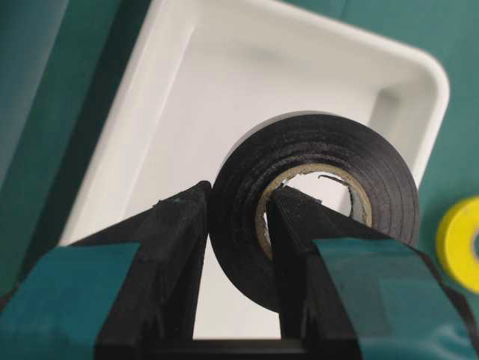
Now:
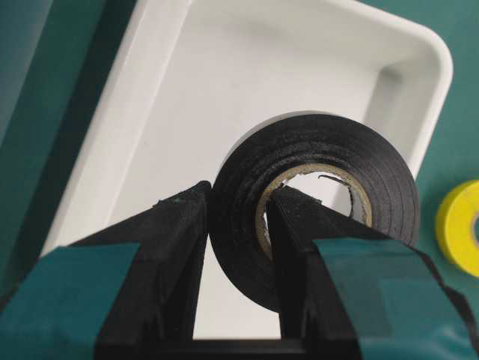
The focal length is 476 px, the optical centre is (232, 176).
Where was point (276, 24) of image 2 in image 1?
[276, 50]
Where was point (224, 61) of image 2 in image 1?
[227, 87]
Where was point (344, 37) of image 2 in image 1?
[342, 61]
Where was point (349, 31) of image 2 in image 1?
[347, 56]
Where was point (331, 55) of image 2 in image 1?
[330, 79]
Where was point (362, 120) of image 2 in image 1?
hidden
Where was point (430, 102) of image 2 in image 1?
[427, 123]
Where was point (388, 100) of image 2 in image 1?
[387, 122]
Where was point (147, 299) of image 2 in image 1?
on the gripper
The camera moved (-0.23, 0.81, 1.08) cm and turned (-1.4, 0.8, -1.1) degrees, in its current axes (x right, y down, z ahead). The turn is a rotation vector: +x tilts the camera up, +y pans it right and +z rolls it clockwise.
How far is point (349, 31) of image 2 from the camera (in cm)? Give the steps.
Match in image 1: (347, 56)
Lens distortion: small
Corrected for the turn = (347, 56) rotated by (1.4, -0.8, 1.1) degrees = (343, 46)
Parallax in y = 46 - 31 = 15 px
Pixels from centre = 46 - 176 = -130 px
Depth = (focal length * move down - pixels from centre * move ahead) / parallax = (476 * 0.81 - (-130) * 1.08) / 15 = (385.56 - (-140.4)) / 15 = 525.96 / 15 = 35.1 cm
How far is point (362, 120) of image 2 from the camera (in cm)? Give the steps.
Match in image 1: hidden, so can't triangulate
Depth ≈ 37.3 cm
